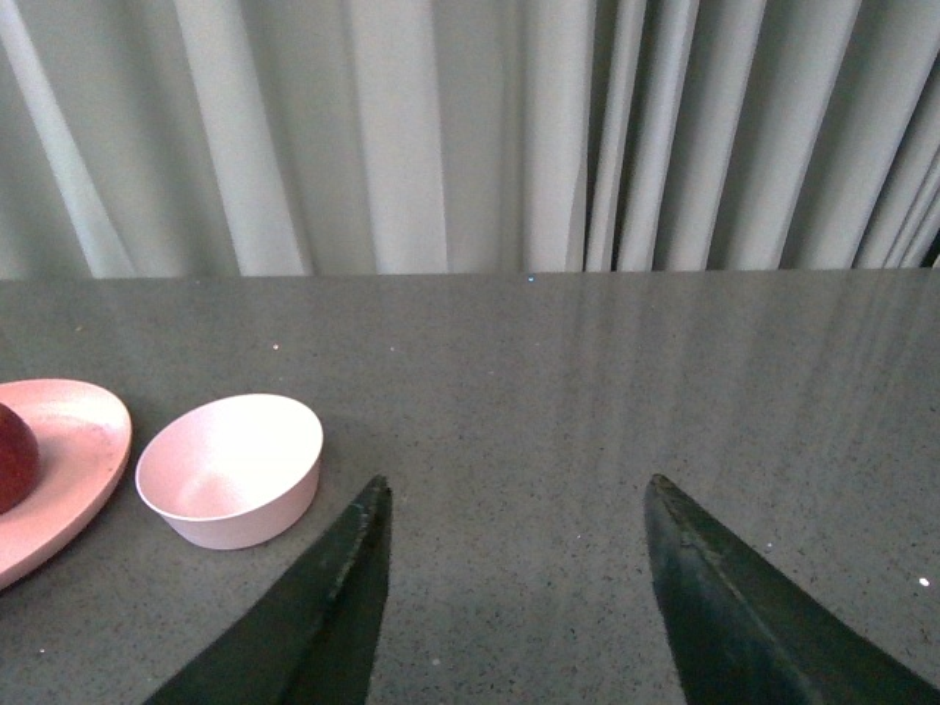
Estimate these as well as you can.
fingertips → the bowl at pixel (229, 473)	38.1 centimetres
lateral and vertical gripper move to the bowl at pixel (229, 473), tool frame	18.6 centimetres left; 21.7 centimetres down
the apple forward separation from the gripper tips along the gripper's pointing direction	24.0 centimetres
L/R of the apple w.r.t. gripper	left
